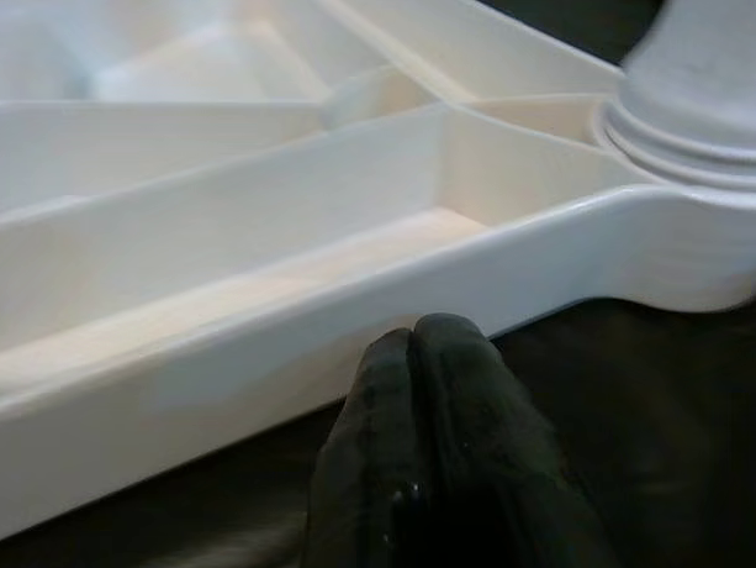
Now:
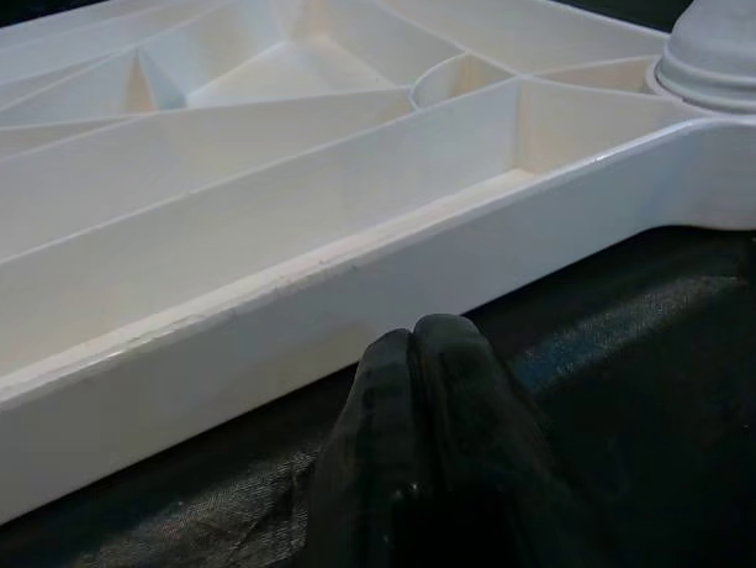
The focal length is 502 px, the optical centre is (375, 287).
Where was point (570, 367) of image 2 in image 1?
hidden
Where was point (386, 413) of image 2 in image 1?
on the gripper
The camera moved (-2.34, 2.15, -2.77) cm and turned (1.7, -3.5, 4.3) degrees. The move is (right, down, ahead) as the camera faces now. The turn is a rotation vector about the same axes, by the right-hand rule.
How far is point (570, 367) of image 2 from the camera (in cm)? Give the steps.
Match in image 1: hidden, so can't triangulate
Depth by eye ≈ 11.2 cm
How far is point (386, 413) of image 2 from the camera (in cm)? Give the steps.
Match in image 1: it moves with the camera, so can't triangulate
Depth by eye ≈ 6.5 cm
